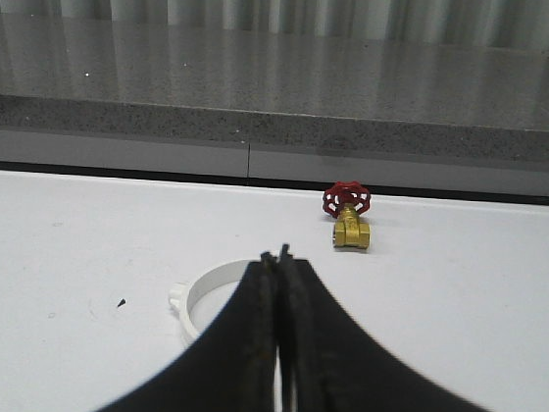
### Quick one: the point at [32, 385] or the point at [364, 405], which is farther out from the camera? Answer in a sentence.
Checking the point at [364, 405] against the point at [32, 385], the farther from the camera turns out to be the point at [32, 385].

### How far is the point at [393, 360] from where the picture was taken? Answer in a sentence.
The depth of the point at [393, 360] is 0.077m.

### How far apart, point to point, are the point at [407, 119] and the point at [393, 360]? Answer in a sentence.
The 3D distance between the point at [407, 119] and the point at [393, 360] comes to 0.519m.

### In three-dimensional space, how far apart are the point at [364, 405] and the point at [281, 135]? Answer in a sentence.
The distance of the point at [364, 405] from the point at [281, 135] is about 0.515m.

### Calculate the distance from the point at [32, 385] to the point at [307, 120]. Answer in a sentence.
Between the point at [32, 385] and the point at [307, 120], the distance is 0.373m.

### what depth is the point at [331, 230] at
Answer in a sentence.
Along the camera's viewing axis, the point at [331, 230] is 0.518m out.

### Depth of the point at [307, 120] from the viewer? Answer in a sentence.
The range from the camera to the point at [307, 120] is 0.554m.

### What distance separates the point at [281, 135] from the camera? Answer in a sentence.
The camera sees the point at [281, 135] at a depth of 0.567m.

